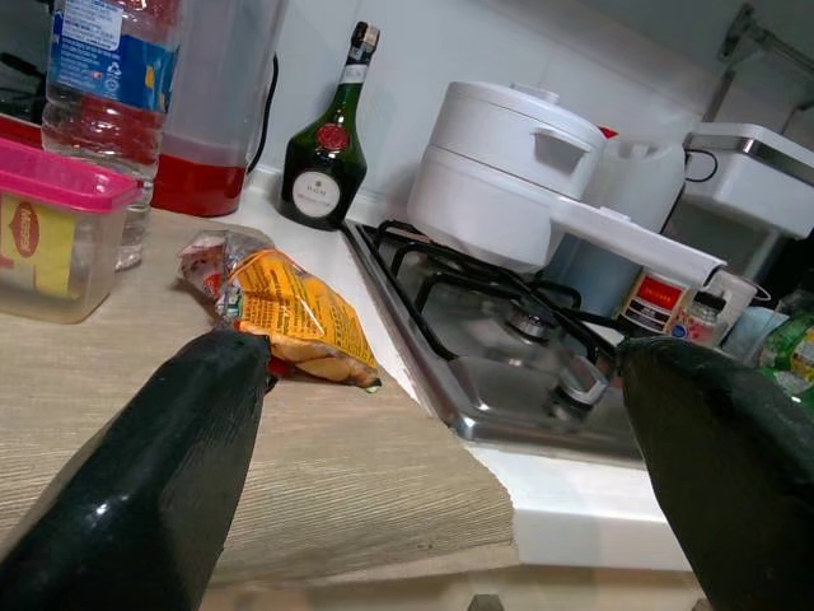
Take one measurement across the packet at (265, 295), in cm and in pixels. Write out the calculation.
Physical size: about 14.4 cm
Endpoints: (193, 240), (380, 384)
Apparent size = sqrt((380 - 193)^2 + (384 - 240)^2) = 236 px
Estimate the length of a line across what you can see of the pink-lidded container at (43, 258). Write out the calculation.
Physical size: about 8.0 cm
Endpoints: (27, 316), (71, 159)
Apparent size = sqrt((71 - 27)^2 + (316 - 159)^2) = 163 px
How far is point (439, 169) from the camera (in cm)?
56.9
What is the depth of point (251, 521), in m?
0.186
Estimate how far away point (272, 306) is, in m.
0.260
